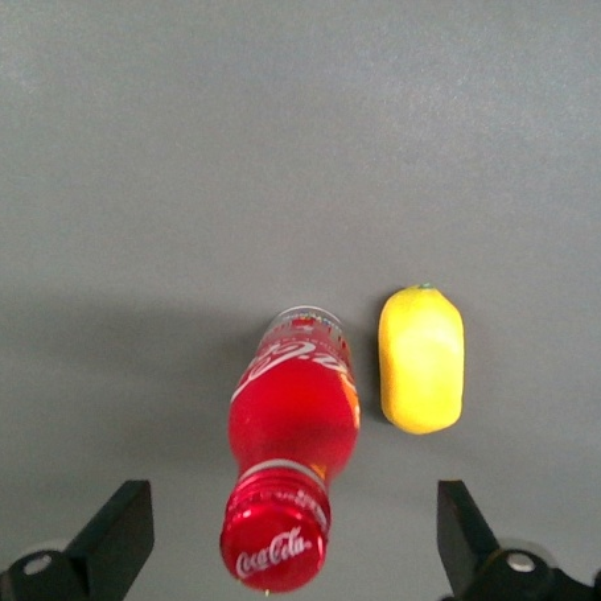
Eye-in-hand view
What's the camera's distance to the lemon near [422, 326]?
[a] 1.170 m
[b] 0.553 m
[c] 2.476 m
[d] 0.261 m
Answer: d
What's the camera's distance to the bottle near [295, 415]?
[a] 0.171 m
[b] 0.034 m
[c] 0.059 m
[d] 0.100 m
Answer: a
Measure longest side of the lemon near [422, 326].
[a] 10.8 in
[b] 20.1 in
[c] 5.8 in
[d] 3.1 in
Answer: d
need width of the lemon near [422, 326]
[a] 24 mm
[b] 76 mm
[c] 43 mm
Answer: c
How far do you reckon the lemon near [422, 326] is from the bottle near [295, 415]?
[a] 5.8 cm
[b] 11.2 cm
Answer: b
